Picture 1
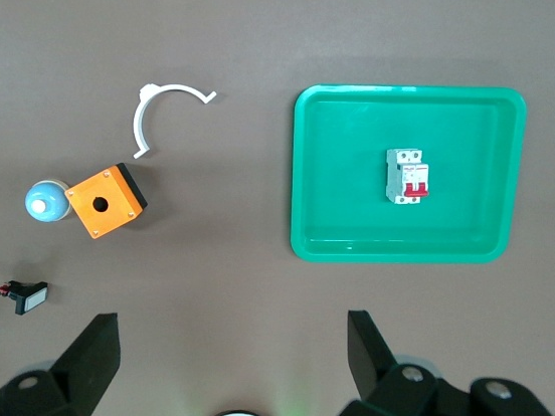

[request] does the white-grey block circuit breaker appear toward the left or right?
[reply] Right.
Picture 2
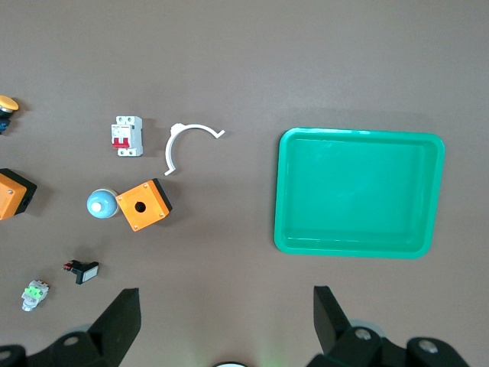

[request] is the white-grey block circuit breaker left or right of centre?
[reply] Left.
